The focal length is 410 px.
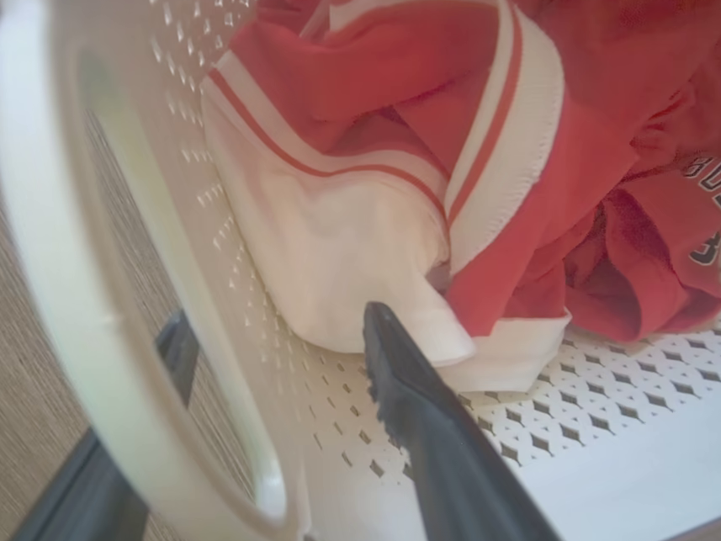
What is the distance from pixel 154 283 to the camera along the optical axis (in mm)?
232

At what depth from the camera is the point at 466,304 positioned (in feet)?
0.48

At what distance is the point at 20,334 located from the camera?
0.22 m

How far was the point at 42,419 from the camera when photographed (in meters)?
0.24

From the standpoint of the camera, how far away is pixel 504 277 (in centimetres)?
14.0

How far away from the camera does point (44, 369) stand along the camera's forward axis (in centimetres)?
23.3

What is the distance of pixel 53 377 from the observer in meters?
0.24

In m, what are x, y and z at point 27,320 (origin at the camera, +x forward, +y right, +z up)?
(0.223, -0.205, -0.031)

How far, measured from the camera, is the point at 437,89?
13.5 centimetres

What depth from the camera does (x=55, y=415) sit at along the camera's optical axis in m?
0.24
